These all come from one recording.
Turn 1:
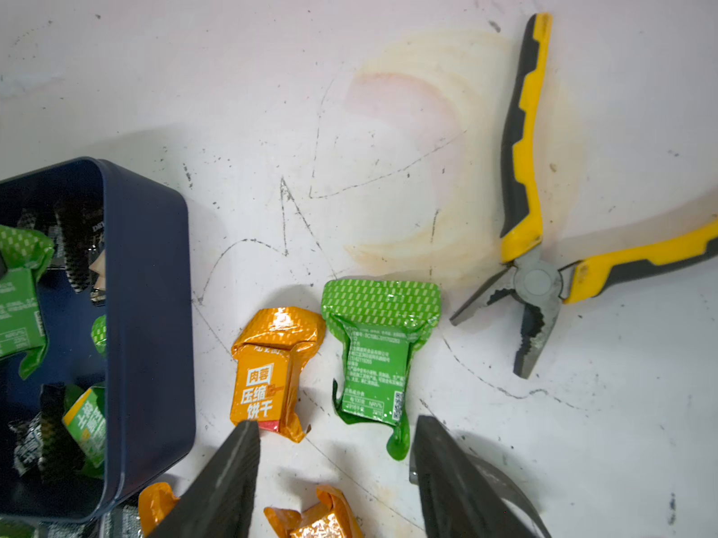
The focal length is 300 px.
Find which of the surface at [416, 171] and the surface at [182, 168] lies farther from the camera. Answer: surface at [182, 168]
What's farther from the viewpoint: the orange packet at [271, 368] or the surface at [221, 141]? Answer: surface at [221, 141]
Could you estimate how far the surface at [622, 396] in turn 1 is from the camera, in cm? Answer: 15.8
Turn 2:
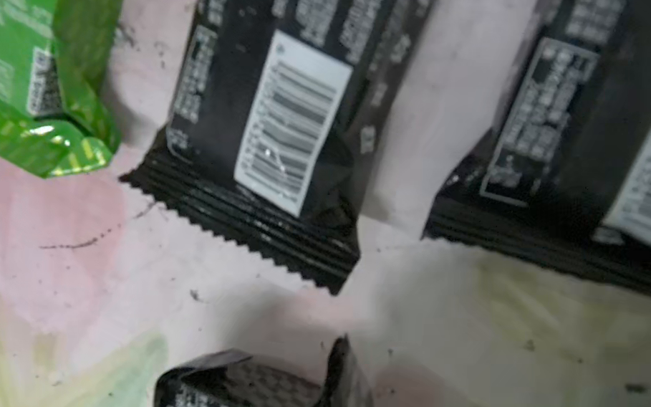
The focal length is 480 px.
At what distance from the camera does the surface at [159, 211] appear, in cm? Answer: 12.0
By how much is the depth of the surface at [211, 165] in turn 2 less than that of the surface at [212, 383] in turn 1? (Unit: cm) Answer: 10.5
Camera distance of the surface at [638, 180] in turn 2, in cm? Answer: 7.2
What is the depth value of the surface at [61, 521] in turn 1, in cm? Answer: 14.3
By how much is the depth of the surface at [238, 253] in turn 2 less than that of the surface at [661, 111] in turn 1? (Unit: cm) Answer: 5.0
